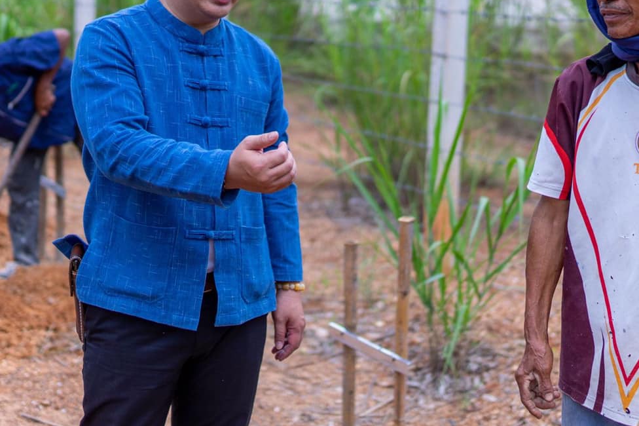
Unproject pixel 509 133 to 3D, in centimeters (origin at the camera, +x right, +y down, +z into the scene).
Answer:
(131, -55, 710)

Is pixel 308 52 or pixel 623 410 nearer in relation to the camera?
pixel 623 410

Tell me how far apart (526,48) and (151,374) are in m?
5.25

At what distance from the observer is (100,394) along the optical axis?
85.1 inches

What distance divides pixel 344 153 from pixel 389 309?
6.39 ft

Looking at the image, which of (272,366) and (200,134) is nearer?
(200,134)

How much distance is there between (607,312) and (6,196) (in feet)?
19.2

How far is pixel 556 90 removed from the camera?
6.53 feet

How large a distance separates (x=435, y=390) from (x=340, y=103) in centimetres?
235

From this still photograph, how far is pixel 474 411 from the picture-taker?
3594 mm

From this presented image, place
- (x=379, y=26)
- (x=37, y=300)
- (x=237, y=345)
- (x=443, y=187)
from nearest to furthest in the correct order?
(x=237, y=345) < (x=443, y=187) < (x=37, y=300) < (x=379, y=26)

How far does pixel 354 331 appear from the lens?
322 cm

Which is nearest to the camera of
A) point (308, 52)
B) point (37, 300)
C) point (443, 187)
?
point (443, 187)

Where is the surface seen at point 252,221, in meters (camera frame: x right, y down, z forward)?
(-0.15, 0.02, 2.25)

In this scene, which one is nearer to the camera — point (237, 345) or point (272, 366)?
point (237, 345)

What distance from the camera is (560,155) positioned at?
6.46 feet

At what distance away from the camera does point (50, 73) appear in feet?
15.2

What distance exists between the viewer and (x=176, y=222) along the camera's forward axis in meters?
2.12

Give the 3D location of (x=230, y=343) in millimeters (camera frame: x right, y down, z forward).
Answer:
(-194, 283, 2280)

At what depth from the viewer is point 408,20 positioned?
5.15m

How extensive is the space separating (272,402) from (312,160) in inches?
135

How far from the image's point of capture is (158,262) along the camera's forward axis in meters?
2.11

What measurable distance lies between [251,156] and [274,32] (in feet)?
17.4
